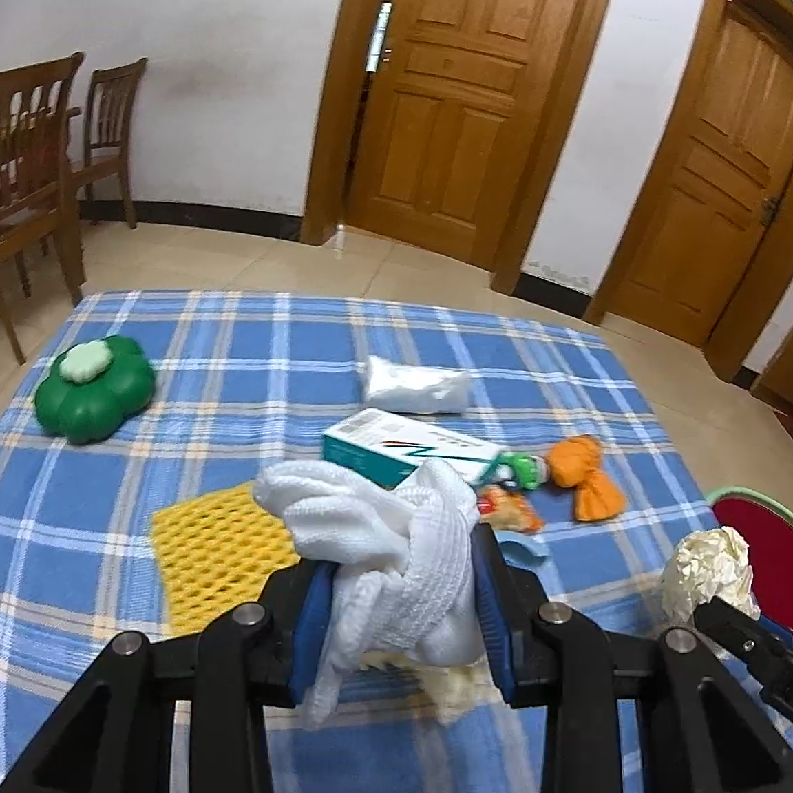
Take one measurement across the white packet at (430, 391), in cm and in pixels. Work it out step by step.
Real size ≈ 7.5 cm
Opposite edges: (362, 380), (469, 398)
Size in the image = √((469 − 362)² + (398 − 380)²) = 109 px
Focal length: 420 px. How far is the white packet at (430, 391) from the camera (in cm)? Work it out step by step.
Depth = focal length × real size ÷ size in the image = 420 × 7.5 ÷ 109 = 28.9 cm
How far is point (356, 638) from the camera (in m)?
0.09
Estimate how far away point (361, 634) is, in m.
0.09
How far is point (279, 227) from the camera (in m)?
1.73
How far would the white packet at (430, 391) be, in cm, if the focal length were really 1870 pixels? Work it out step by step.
Depth = focal length × real size ÷ size in the image = 1870 × 7.5 ÷ 109 = 128.7 cm
